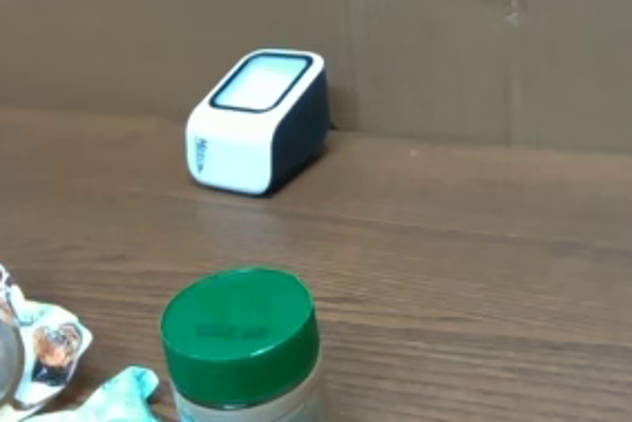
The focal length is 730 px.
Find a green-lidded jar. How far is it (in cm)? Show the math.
Location: (237, 320)
Edges: (177, 400), (322, 372)
Span in pixels = sqrt((322 - 177)^2 + (400 - 372)^2) = 148 px
True span: about 6.1 cm
Depth = focal length * true span / span in pixels = 730 * 6.1 / 148 = 30.1 cm
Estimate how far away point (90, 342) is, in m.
0.44
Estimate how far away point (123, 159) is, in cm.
70.8
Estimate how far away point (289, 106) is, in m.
0.59
